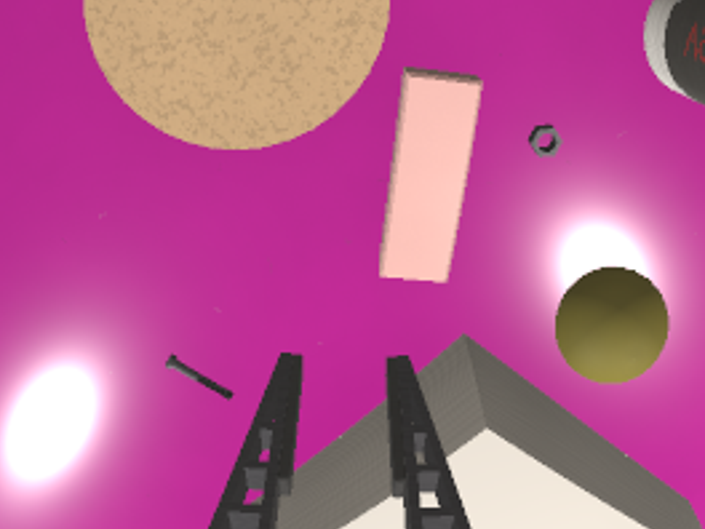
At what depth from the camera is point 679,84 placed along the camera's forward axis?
0.159 m

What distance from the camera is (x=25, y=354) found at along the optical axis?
0.240 m

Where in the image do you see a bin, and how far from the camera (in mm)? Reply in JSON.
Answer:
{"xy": [516, 516], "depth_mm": 281}

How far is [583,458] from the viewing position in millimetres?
220

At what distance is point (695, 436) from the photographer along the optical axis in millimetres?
260

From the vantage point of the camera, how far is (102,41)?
170mm

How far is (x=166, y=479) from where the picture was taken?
27.6cm

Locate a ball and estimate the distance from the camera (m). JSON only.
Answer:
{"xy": [612, 324], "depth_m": 0.180}

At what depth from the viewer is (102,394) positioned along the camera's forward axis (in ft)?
0.816

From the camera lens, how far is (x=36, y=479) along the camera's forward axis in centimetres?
28.6

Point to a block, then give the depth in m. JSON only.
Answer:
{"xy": [428, 172], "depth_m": 0.182}

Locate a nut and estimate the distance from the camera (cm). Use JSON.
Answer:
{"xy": [554, 142], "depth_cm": 18.6}

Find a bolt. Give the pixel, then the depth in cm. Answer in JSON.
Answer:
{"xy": [198, 378], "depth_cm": 23.5}
